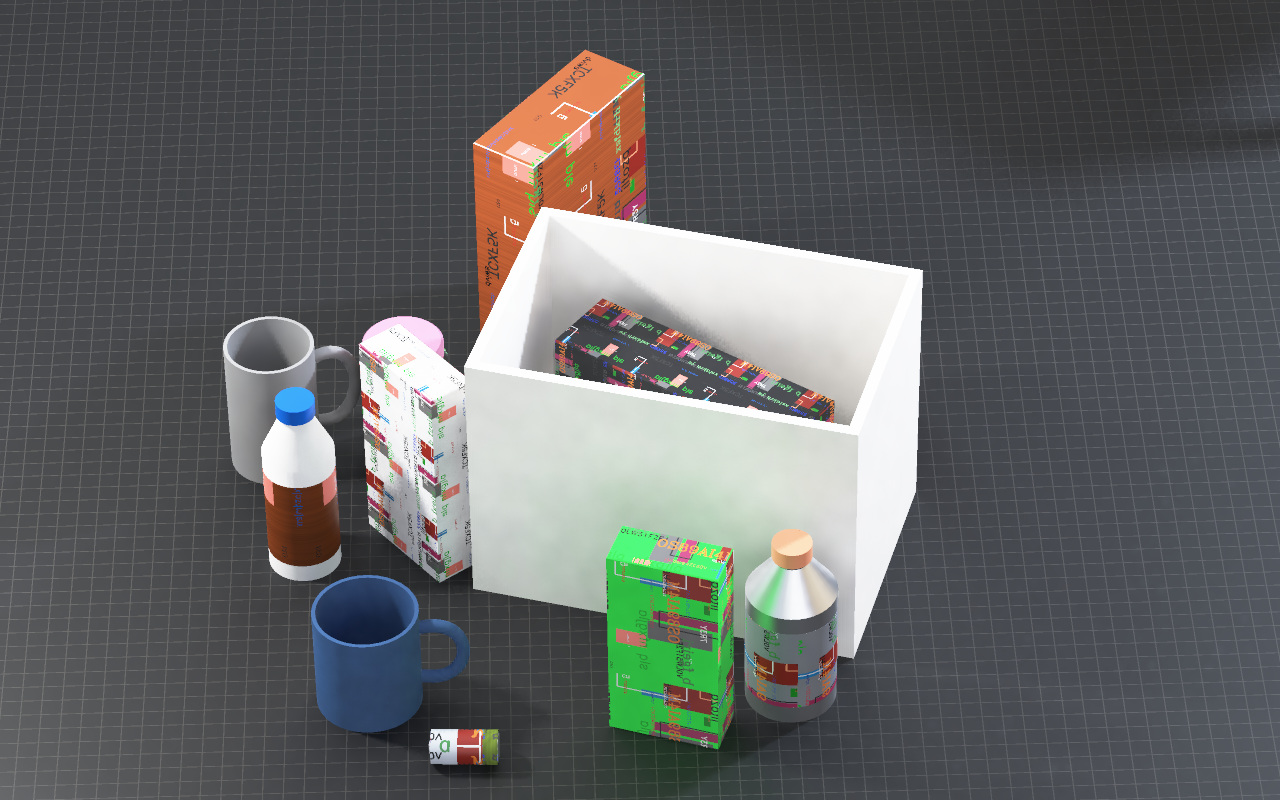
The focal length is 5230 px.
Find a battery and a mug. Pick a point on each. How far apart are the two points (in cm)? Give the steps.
Battery: pixel (464, 746), depth ≈ 384.0 cm
Mug: pixel (374, 653), depth ≈ 383.5 cm
Difference in the image plane ≈ 9.5 cm
Depth difference = 384.0 - 383.5 = 0.5 cm
Distance = sqrt(difference in the image plane^2 + depth difference^2) = sqrt(9.5^2 + 0.5^2) = 9.5 cm
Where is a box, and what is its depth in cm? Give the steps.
Location: (670, 637)
Edges: (608, 637), (732, 638)
Span in pixels = sqrt((732 - 608)^2 + (638 - 637)^2) = 124 px
Physical span ≈ 9.1 cm
Distance from the camera = focal length * physical span / span in pixels = 5230 * 9.1 / 124 = 383.8 cm
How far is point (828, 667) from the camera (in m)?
3.871
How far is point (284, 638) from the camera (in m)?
3.965
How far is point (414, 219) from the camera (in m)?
4.361
